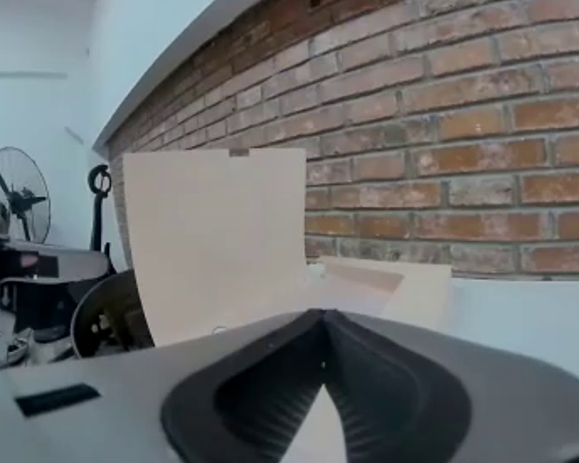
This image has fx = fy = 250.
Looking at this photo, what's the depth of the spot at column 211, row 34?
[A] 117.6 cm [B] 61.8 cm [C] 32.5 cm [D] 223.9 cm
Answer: B
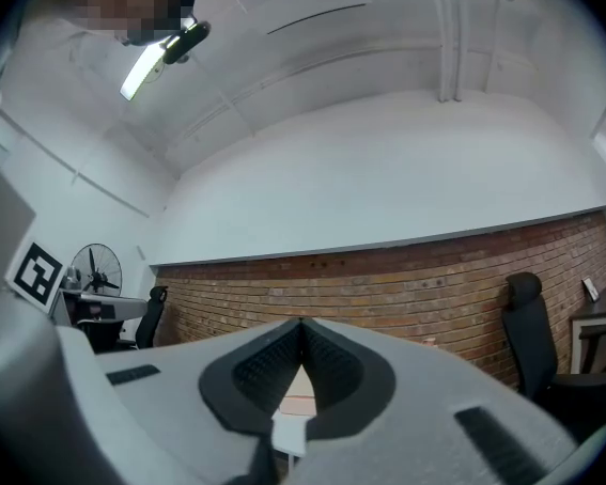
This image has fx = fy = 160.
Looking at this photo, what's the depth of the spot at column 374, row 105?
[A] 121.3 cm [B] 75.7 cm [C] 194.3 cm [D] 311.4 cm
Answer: A
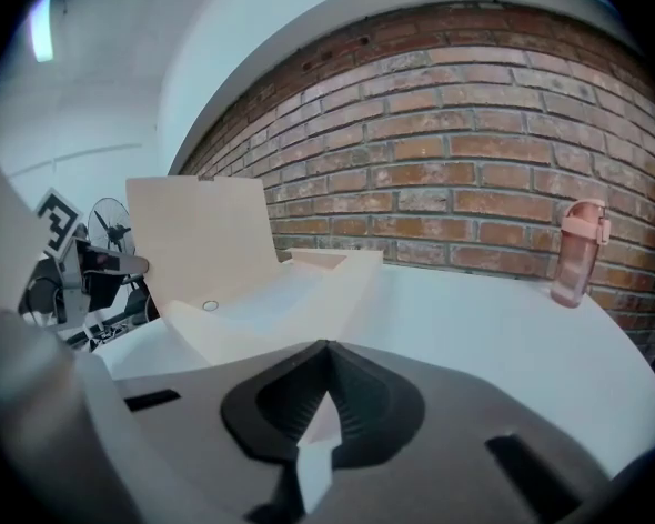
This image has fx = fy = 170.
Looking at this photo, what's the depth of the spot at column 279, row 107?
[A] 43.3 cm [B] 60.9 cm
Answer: A
